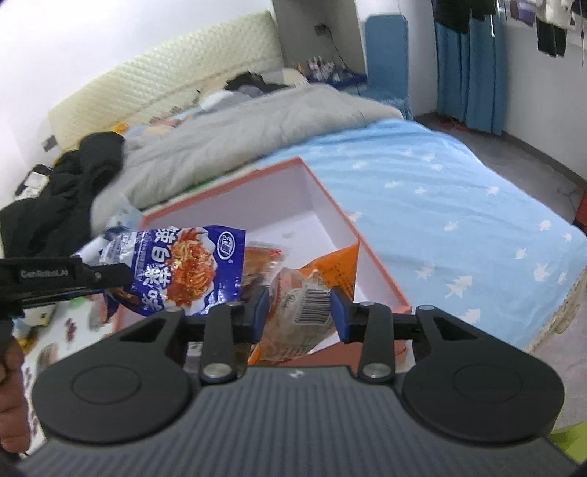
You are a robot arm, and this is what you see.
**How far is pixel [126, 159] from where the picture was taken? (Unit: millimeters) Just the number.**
746

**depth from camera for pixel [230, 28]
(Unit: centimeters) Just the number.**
144.5

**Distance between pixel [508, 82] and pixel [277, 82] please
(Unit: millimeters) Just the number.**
1656

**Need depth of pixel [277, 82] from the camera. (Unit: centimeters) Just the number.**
137.5

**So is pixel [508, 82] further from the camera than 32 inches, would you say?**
yes

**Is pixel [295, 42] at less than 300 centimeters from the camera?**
yes

